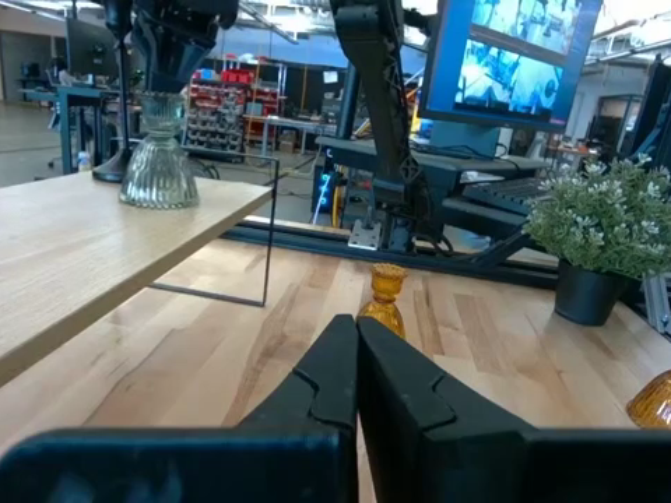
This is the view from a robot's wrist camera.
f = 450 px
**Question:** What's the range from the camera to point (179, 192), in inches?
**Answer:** 16.5 inches

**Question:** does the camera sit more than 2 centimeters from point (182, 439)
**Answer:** yes

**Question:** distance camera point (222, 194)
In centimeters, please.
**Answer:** 47.0 centimeters

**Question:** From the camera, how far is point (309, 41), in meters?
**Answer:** 3.253 meters

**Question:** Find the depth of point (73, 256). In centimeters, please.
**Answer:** 26.8 centimeters

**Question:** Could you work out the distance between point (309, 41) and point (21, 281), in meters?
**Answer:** 3.388 meters

